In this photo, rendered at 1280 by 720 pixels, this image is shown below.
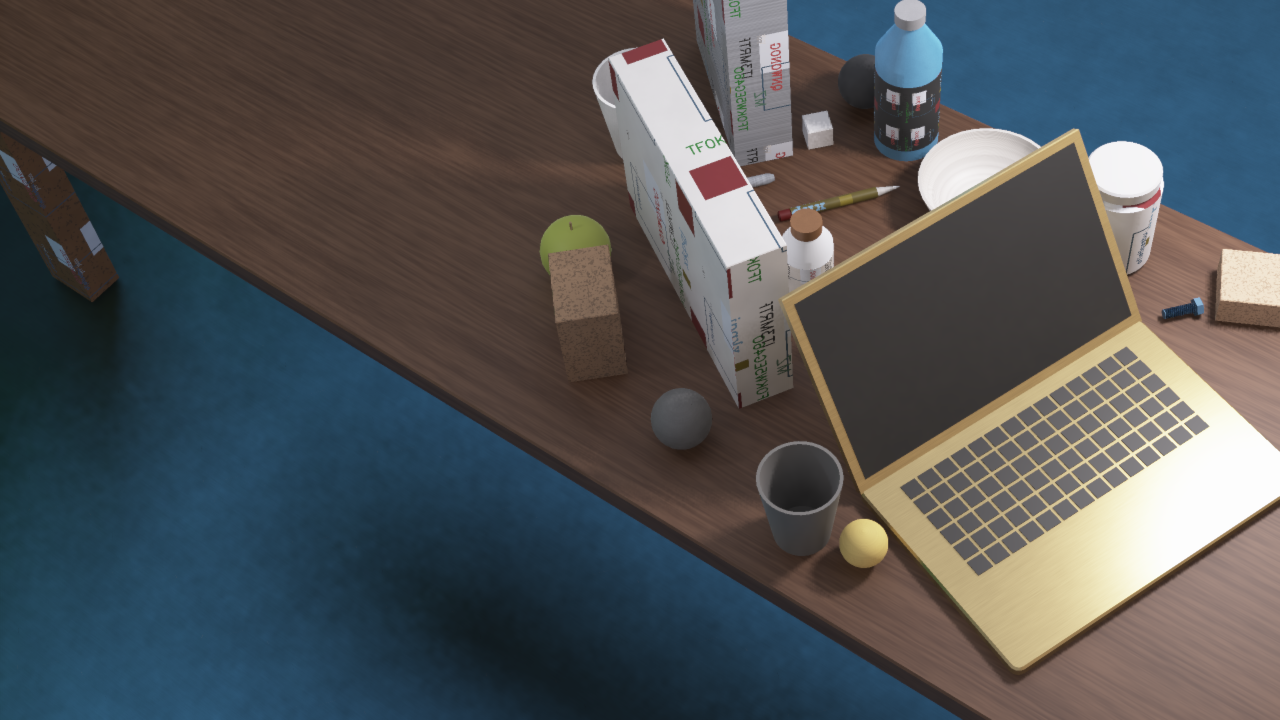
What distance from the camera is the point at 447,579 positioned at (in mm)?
2511

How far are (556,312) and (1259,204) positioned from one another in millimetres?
1461

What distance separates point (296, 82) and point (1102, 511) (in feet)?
3.27

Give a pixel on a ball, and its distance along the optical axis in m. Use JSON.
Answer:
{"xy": [681, 418], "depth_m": 1.681}

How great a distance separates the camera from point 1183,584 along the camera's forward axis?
1.59m

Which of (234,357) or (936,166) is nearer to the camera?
(936,166)

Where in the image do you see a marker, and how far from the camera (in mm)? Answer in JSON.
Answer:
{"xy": [837, 201], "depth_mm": 1868}

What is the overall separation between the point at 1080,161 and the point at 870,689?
91.1cm

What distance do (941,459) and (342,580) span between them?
110.7 centimetres

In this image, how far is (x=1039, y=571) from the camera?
160.1 centimetres

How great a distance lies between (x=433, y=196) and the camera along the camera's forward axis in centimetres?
193.7

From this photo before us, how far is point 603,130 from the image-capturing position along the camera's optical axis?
1.97 meters

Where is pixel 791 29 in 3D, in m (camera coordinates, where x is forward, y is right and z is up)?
(3.063, 0.251, 0.547)

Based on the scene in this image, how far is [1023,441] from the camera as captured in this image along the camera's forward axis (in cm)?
167.8

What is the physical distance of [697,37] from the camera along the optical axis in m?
2.02

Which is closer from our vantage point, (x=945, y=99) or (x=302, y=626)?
(x=302, y=626)

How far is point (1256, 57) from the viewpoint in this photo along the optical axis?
293.0 cm

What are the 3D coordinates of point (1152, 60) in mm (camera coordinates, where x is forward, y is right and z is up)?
(2947, 816, 477)

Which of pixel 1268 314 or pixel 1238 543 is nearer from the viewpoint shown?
pixel 1238 543
